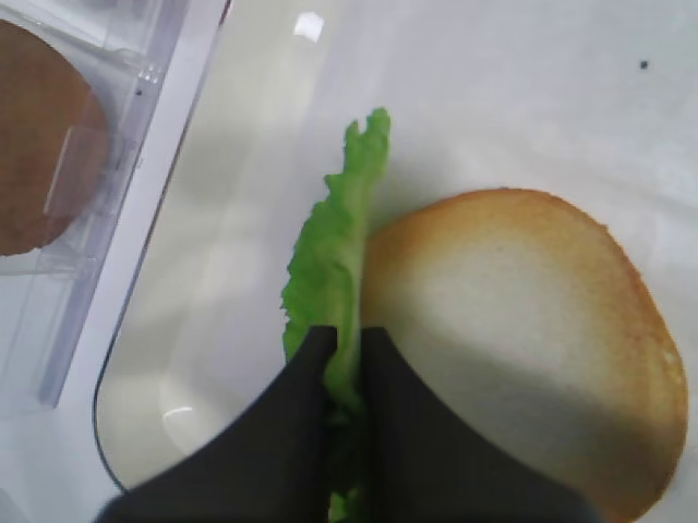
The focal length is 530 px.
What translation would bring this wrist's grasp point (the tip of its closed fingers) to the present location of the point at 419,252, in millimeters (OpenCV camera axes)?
(19, -23, 28)

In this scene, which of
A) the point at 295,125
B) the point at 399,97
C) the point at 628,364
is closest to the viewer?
the point at 628,364

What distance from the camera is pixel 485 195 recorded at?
14.2 cm

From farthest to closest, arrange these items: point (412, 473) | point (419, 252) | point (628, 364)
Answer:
point (419, 252) > point (628, 364) > point (412, 473)

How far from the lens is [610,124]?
14.2cm

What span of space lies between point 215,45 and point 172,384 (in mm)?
137

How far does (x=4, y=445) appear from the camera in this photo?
29.5 cm

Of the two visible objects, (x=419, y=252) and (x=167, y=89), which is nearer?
(x=419, y=252)

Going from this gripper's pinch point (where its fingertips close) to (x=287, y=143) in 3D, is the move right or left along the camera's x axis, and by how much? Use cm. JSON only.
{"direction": "left", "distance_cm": 2.3}

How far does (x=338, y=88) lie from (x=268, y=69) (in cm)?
2.9

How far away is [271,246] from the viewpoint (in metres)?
0.199

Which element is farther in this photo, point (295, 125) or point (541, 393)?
point (295, 125)

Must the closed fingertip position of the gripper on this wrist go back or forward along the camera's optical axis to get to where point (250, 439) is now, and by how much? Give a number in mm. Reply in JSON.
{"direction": "back", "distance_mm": 50}

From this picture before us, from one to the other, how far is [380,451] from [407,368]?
0.065ft

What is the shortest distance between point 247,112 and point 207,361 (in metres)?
0.100

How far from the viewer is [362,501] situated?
0.105 meters

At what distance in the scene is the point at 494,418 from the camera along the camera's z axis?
14.0 cm

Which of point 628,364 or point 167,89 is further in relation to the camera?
point 167,89

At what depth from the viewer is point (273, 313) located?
198 mm

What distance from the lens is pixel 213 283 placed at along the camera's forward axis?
0.699ft

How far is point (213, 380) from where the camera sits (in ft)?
0.703

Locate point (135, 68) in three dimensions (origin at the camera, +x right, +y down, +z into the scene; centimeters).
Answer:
(-9.5, -7.8, 23.7)

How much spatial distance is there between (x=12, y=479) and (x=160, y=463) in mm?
138

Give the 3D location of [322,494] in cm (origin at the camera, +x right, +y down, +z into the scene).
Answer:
(-0.5, 4.3, 9.3)

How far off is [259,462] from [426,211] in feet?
0.318

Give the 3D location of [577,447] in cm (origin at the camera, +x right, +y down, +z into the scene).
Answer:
(5.5, 4.9, 13.0)

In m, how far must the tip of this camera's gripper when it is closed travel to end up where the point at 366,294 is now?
0.038
